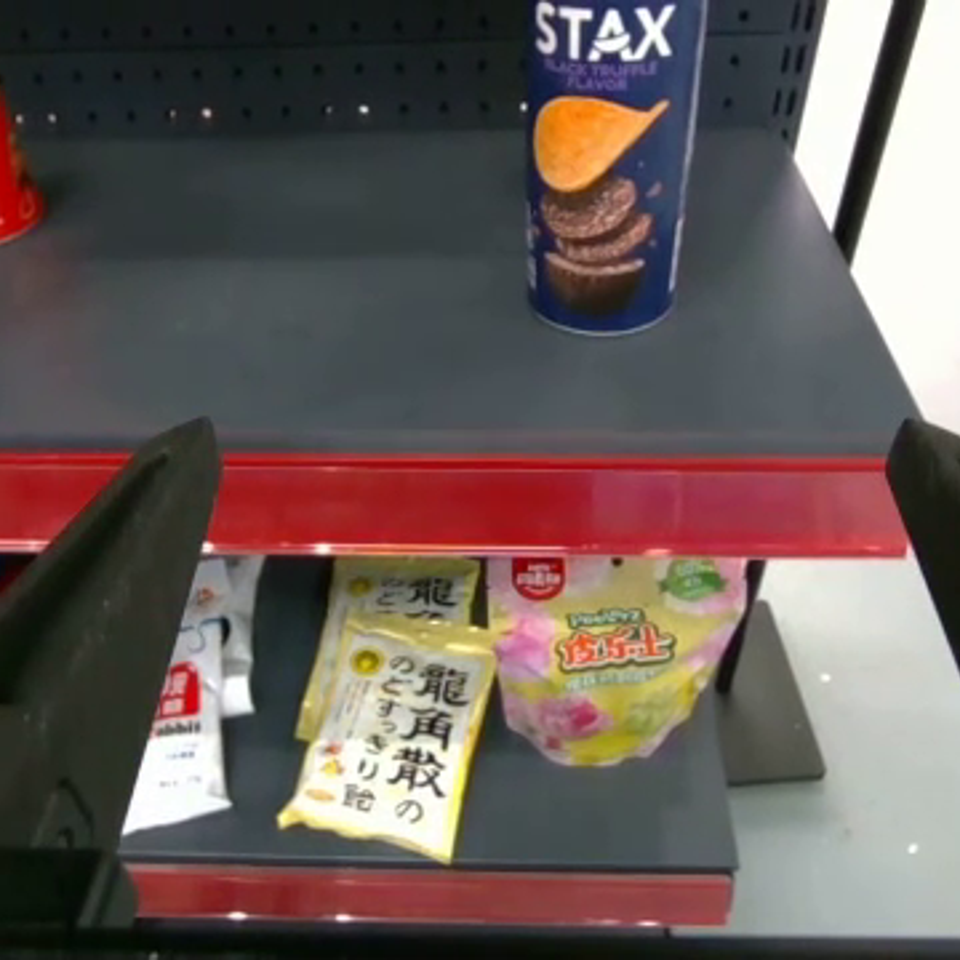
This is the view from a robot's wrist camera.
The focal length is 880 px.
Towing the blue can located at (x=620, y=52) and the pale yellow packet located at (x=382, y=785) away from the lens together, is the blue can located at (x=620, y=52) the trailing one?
Yes.

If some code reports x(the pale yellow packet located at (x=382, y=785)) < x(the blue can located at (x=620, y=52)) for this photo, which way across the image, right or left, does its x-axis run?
Right.

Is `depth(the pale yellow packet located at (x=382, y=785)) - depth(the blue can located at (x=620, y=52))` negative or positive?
Positive.

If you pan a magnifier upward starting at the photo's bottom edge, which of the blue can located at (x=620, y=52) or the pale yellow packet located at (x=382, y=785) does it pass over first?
The pale yellow packet.

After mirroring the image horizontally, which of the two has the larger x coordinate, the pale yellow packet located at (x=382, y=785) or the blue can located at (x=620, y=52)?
The pale yellow packet.

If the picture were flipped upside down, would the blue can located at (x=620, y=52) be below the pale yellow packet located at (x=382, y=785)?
Yes.

